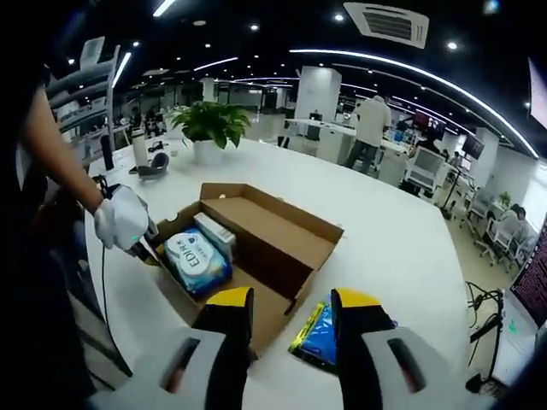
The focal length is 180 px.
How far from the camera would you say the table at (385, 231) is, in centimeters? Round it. Roughly 52 cm.
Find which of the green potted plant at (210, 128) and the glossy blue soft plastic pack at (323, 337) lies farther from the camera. The green potted plant.
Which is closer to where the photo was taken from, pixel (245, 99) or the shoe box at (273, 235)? The shoe box at (273, 235).
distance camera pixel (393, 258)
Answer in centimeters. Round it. Roughly 42 cm.
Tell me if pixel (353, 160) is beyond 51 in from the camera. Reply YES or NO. YES.
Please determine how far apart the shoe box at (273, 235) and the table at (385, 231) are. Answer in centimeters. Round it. Roughly 39 cm.
